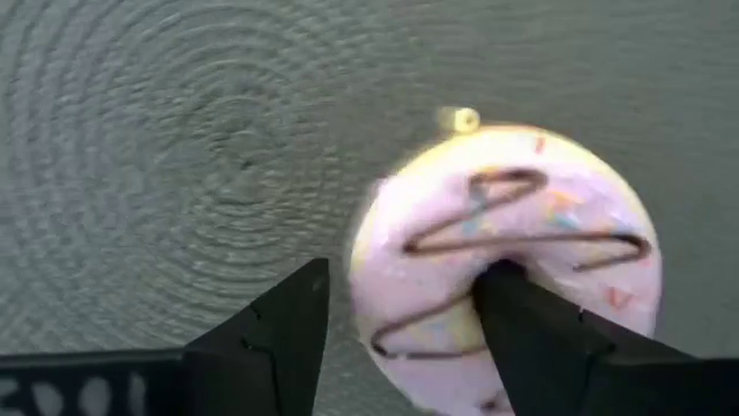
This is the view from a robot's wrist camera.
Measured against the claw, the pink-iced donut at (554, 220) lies right.
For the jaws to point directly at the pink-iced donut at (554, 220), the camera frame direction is up.
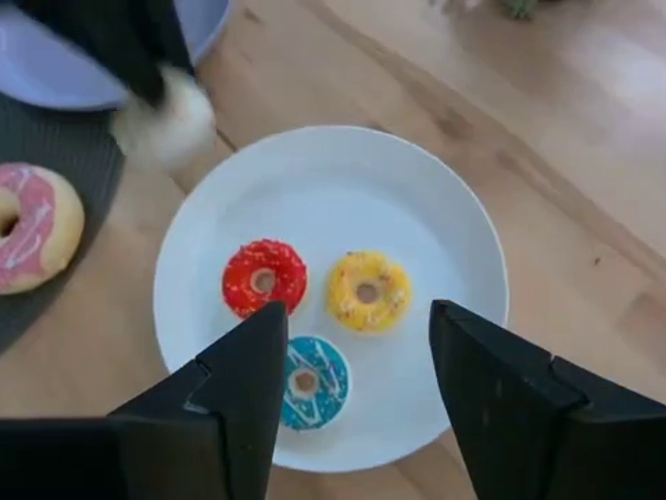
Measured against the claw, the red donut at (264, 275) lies left.
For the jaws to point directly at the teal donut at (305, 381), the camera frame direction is down.
